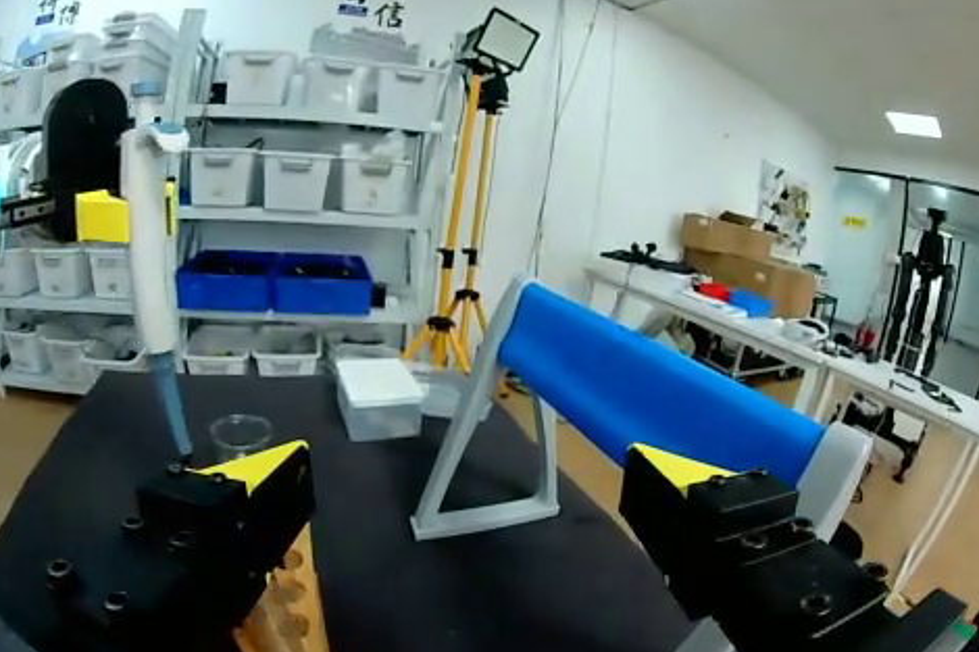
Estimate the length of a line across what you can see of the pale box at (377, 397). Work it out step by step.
Real size ≈ 11.5 cm
Opposite edges: (338, 397), (423, 397)
Apparent size = 423 - 338 = 85 px
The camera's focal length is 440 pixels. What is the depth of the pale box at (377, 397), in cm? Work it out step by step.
Depth = focal length · real size / apparent size = 440 · 11.5 / 85 = 59.5 cm
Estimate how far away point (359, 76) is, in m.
1.649
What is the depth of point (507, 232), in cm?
260.8
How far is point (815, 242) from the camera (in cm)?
411.2
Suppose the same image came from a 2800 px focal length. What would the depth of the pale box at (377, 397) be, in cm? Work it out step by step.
Depth = focal length · real size / apparent size = 2800 · 11.5 / 85 = 378.8 cm
